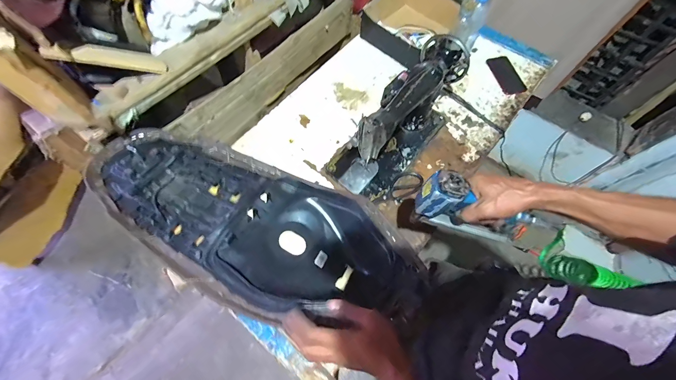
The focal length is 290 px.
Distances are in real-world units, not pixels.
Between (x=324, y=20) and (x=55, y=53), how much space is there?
76.5 cm

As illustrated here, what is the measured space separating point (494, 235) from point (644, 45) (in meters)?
1.591

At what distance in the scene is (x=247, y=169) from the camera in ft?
2.403

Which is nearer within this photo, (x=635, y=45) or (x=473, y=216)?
(x=473, y=216)

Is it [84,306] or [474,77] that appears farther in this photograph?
[84,306]

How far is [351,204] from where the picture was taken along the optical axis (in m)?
0.629

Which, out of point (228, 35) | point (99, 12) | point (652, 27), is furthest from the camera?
point (652, 27)

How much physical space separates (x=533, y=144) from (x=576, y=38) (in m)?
0.632

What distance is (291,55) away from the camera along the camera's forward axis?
40.38 inches

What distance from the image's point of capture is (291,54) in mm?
1019

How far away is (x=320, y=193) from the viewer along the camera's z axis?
0.663 metres

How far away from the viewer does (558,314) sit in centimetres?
28.4

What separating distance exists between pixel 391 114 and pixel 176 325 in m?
1.328

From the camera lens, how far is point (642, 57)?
137.2 cm

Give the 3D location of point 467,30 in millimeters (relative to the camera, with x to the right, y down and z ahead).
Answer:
(348, -428, 776)

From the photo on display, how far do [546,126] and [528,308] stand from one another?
1.278 m

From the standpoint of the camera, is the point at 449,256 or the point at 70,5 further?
the point at 449,256

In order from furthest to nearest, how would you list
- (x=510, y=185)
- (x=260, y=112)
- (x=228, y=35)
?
(x=260, y=112) → (x=228, y=35) → (x=510, y=185)

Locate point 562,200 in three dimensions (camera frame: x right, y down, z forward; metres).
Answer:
(0.304, 0.014, 0.391)

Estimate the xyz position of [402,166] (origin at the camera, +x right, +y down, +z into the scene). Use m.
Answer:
(0.178, -0.064, 0.794)

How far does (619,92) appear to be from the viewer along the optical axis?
1501 millimetres

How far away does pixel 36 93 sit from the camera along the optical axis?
0.592 m

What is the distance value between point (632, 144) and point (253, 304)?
1553mm
